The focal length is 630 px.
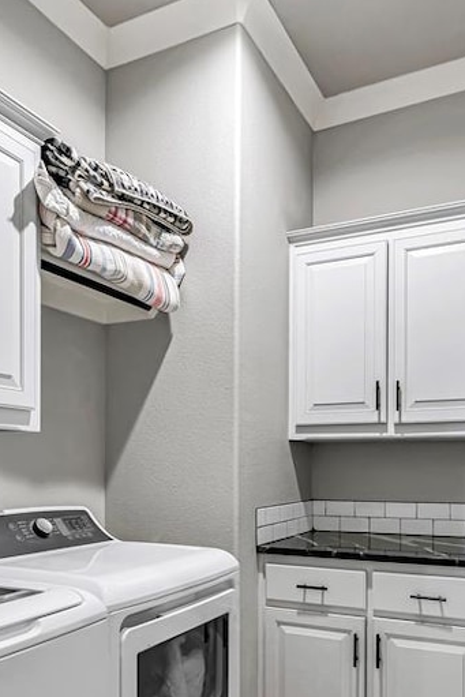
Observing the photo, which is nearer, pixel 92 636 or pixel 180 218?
pixel 92 636

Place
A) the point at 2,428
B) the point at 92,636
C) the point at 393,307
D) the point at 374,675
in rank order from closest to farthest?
the point at 92,636 < the point at 2,428 < the point at 374,675 < the point at 393,307

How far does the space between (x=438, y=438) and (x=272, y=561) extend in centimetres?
86

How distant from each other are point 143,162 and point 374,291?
106 centimetres

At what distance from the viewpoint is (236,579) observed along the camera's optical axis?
193cm

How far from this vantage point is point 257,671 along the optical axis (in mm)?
2290

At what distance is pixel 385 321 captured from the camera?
2.62 meters

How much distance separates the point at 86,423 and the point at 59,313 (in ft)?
1.41

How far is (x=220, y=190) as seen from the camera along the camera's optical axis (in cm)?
250

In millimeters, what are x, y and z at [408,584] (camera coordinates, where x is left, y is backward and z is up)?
(-637, -2115, -852)

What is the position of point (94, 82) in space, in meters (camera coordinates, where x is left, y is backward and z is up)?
(0.54, -2.79, 1.03)

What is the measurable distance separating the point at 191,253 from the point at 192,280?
0.35 feet

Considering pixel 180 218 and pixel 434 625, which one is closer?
pixel 434 625

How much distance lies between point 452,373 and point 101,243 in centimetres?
140

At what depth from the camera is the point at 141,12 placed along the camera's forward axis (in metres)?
2.73

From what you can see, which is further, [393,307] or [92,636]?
[393,307]

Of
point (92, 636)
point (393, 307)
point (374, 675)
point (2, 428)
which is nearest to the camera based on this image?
point (92, 636)

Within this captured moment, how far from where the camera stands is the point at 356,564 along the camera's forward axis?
87.1 inches

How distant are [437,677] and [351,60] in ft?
8.50

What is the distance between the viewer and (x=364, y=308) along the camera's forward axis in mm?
2672

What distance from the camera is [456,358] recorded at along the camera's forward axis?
2.46 m

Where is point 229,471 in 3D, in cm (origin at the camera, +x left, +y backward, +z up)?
(1, -227, -46)

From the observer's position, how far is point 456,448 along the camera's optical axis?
2.68 meters
